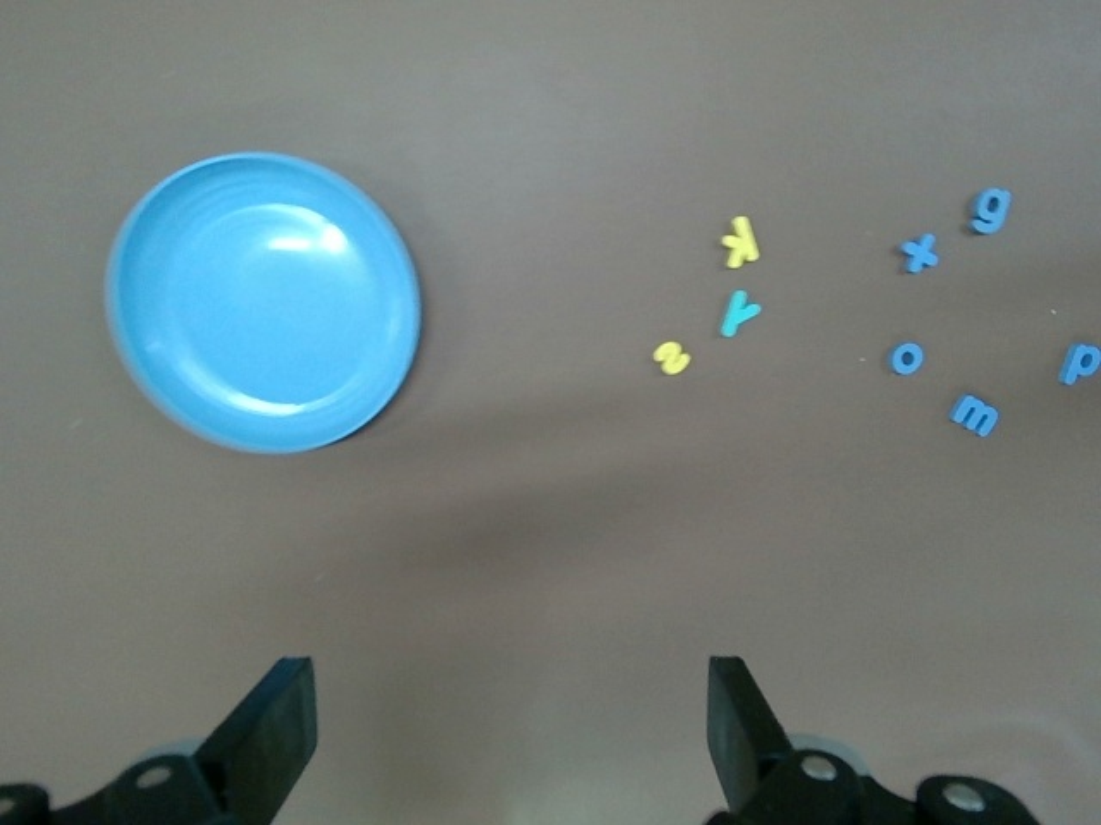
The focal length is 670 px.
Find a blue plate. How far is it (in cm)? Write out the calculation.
Position in the image: (265, 296)
Edge pixels: (107, 302), (418, 302)
Size in pixels = 418 - 107 = 311 px
Physical size ~ 20.0 cm
Distance = focal length * physical size / size in pixels = 670 * 20.0 / 311 = 43.1 cm
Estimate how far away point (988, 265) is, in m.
0.52
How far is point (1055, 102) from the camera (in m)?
0.49
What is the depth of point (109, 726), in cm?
52.3
